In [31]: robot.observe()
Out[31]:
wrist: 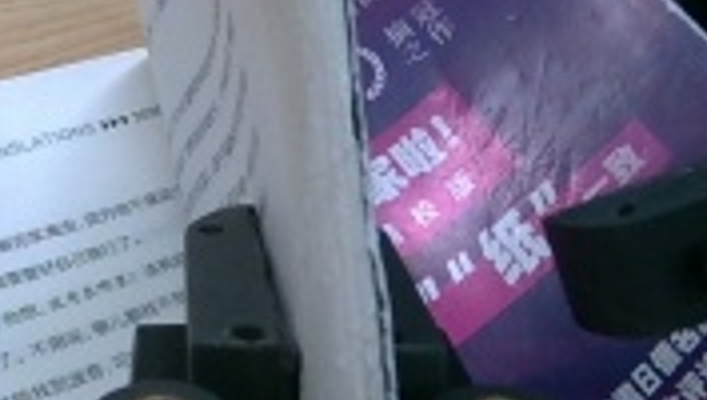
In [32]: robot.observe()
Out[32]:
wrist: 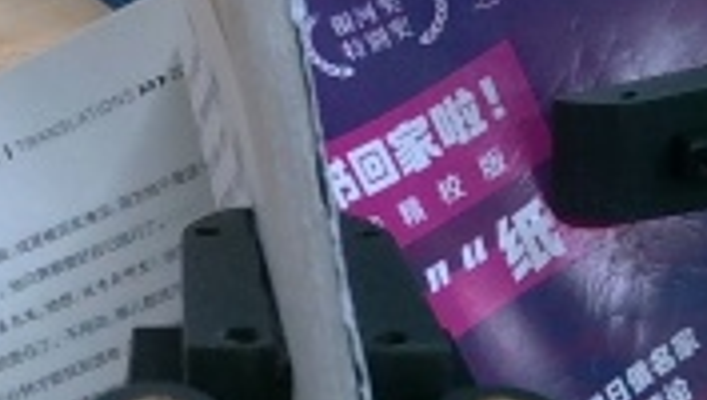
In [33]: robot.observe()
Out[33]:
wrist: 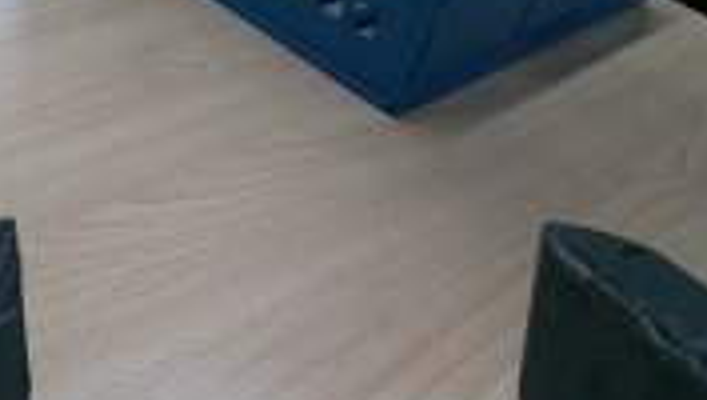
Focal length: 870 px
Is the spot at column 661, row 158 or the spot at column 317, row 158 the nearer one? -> spot at column 317, row 158
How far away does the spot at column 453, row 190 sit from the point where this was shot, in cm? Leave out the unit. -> 33.6
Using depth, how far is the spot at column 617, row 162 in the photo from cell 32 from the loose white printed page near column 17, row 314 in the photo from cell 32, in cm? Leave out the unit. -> 11.5
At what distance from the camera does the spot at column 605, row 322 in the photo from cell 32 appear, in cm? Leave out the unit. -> 16.5
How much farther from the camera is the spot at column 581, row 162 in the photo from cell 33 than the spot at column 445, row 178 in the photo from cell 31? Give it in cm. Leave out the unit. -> 20.7
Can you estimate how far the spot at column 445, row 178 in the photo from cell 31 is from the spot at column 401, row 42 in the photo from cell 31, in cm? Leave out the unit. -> 3.1
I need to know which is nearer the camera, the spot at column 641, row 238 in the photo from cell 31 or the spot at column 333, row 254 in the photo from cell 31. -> spot at column 333, row 254 in the photo from cell 31
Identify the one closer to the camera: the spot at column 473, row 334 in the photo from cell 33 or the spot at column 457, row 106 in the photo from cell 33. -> spot at column 473, row 334 in the photo from cell 33
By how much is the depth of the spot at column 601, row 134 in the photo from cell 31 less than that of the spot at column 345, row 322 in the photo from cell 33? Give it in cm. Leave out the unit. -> 9.4
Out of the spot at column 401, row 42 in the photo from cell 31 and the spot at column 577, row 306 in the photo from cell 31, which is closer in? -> spot at column 577, row 306 in the photo from cell 31
